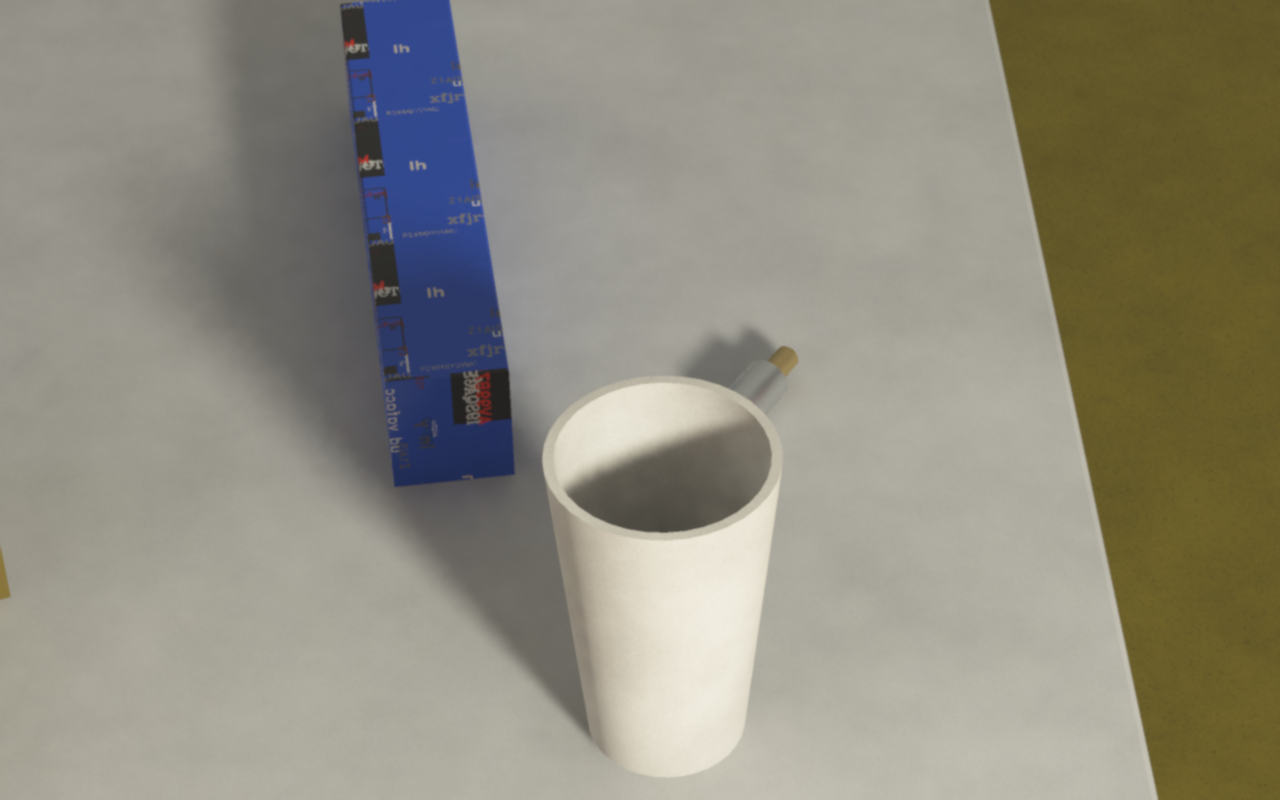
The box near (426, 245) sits 43.8 in from the camera.
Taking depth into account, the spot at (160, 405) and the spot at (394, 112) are 5.1 in apart.
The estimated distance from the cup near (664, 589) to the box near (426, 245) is 8.4 in.
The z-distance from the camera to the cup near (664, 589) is 37.0 in.
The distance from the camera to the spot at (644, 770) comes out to 39.5 in.
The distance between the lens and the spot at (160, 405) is 44.4 in.
